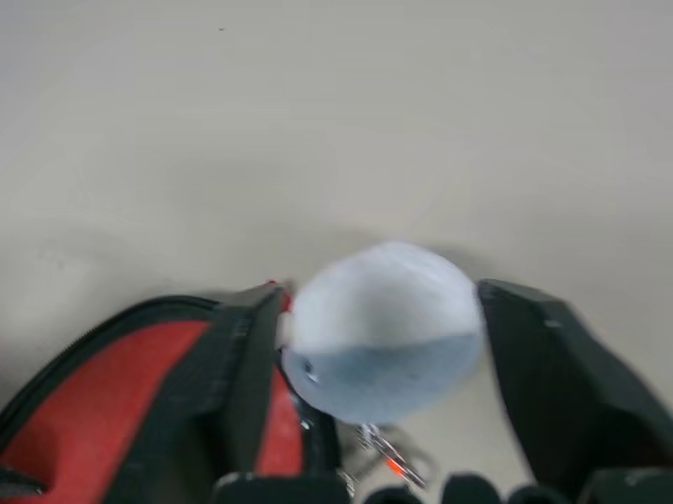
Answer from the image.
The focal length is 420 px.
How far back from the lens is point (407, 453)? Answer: Roughly 15.1 centimetres from the viewpoint.
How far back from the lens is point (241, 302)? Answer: Roughly 8.3 centimetres from the viewpoint.
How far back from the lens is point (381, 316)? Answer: Roughly 13.3 centimetres from the viewpoint.
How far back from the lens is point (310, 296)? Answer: Roughly 14.2 centimetres from the viewpoint.
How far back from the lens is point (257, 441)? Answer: Roughly 7.4 centimetres from the viewpoint.
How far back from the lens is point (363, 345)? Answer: Roughly 13.1 centimetres from the viewpoint.
